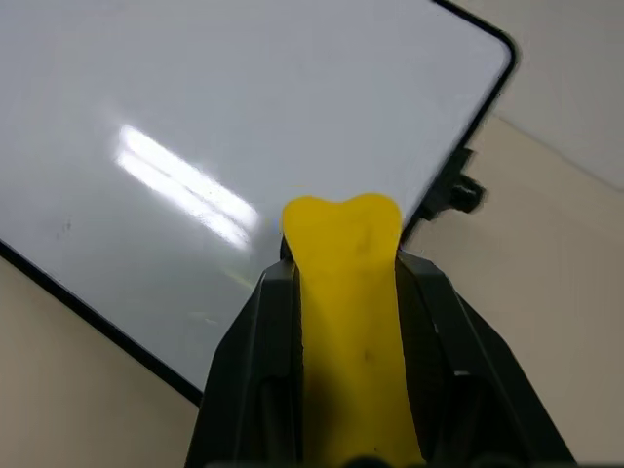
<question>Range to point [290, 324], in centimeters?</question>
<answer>7</answer>
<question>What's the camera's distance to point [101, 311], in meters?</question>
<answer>0.11</answer>
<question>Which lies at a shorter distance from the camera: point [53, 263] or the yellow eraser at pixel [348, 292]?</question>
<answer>yellow eraser at pixel [348, 292]</answer>
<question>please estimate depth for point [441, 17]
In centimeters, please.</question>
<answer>14</answer>
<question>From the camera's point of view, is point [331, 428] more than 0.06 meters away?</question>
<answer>Yes.</answer>
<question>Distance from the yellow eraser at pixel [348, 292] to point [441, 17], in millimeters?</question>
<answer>110</answer>
